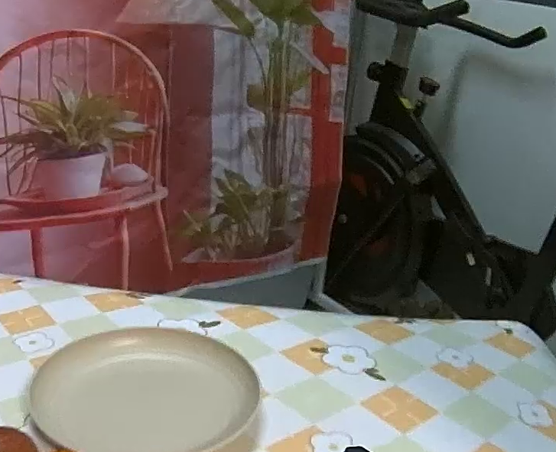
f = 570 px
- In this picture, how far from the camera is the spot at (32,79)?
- approximately 97.3 cm
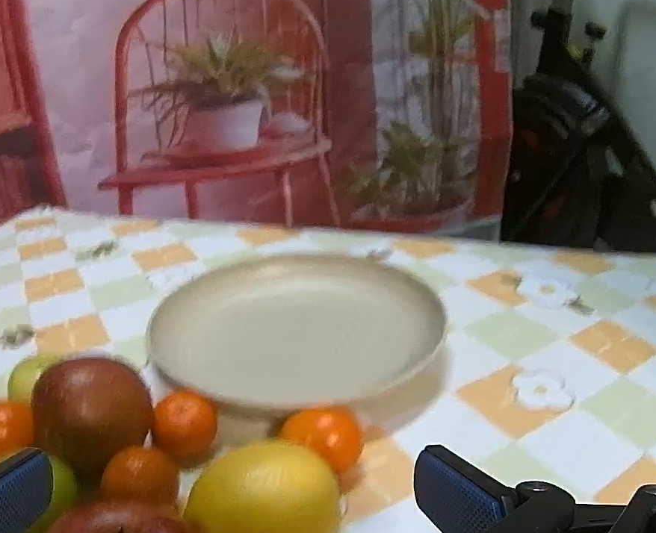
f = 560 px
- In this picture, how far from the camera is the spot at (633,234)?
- approximately 118.2 cm
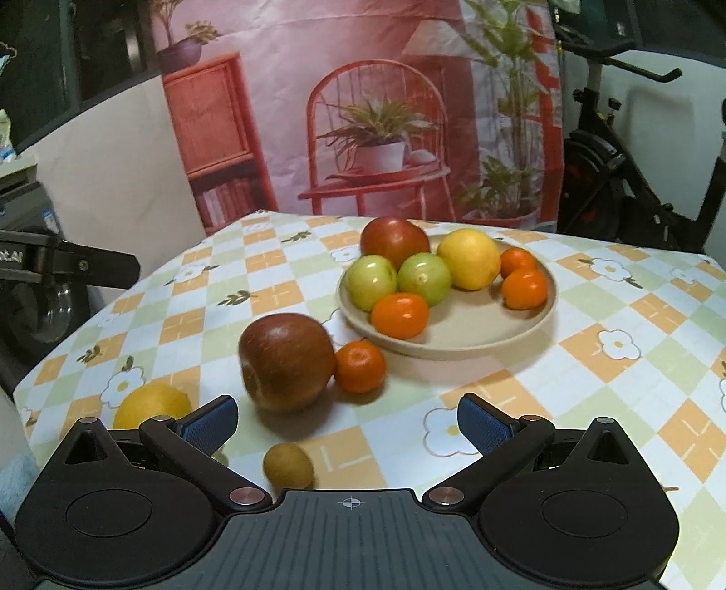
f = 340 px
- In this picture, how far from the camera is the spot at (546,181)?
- approximately 102.0 cm
